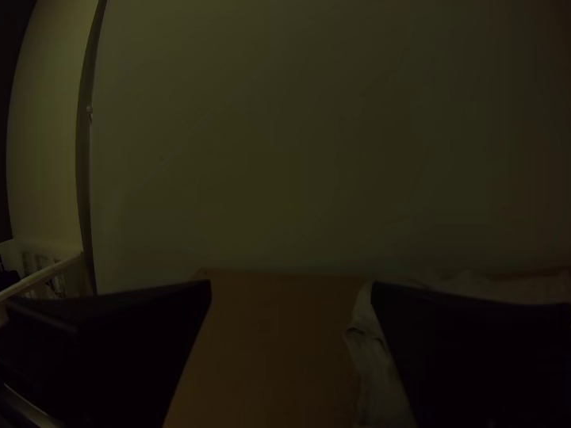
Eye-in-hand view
Input: What's the range from the camera to the spot at (476,208)?
[A] 777 mm
[B] 537 mm
Output: [B]
Input: The spot at (452,140) is how far from the camera?
[A] 515 mm
[B] 1002 mm
[C] 1950 mm
Output: [A]
Input: Report the depth value at the spot at (415,116).
[A] 514 mm
[B] 1688 mm
[C] 932 mm
[D] 284 mm
Output: [A]
Input: What distance is the spot at (241,193) from the camera at?
[A] 890 mm
[B] 2105 mm
[C] 1369 mm
[D] 579 mm
Output: [D]
Input: Need the camera-distance difference: the spot at (92,205) minus the spot at (290,88).
[A] 97 mm
[B] 192 mm
[C] 49 mm
Output: [A]
Input: Range to the spot at (205,226)?
[A] 600 mm
[B] 921 mm
Output: [A]
Input: The spot at (92,205) and the spot at (476,208): distance?
[A] 637 mm
[B] 989 mm
[C] 410 mm
Output: [B]
